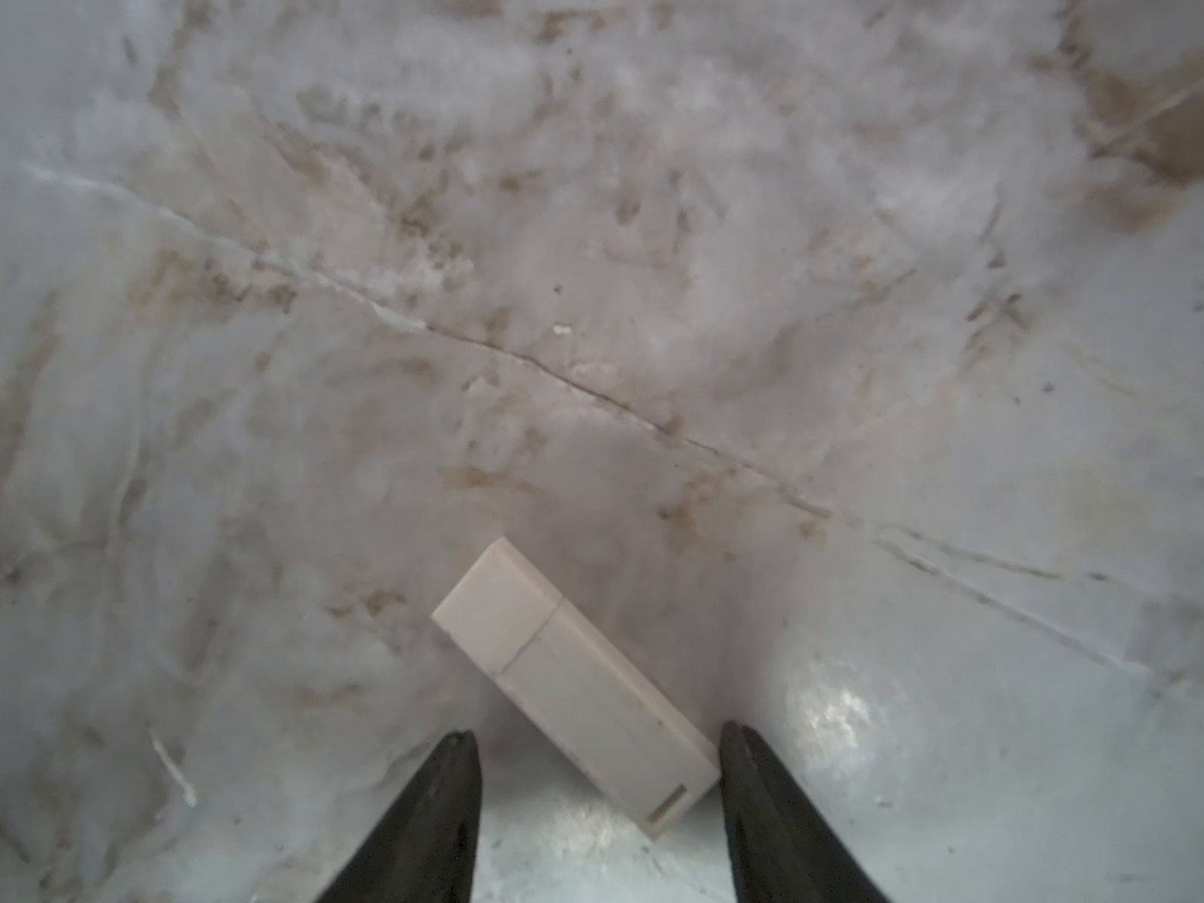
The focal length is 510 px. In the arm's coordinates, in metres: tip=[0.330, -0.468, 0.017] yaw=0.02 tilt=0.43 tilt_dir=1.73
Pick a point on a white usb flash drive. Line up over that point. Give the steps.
White usb flash drive: at (568, 679)
Going straight down, the gripper lands at: (603, 749)
Offset right in the picture ≈ -0.006 m
Offset up in the picture ≈ 0.015 m
Picture right, in the arm's axes = (cos(yaw), sin(yaw)) = (cos(0.02), sin(0.02)) = (1.000, 0.020)
Picture up, in the arm's axes = (-sin(yaw), cos(yaw)) = (-0.020, 1.000)
Move = offset right · picture right + offset up · picture up = -0.006 · (1.000, 0.020) + 0.015 · (-0.020, 1.000) = (-0.006, 0.015) m
Target = tip + move = (0.330, -0.468) + (-0.006, 0.015) = (0.324, -0.453) m
Distance to move = √((-0.006)² + 0.015²) = 0.016 m
Lined up before the move (within 0.02 m)? 0.016 < 0.02, so yes
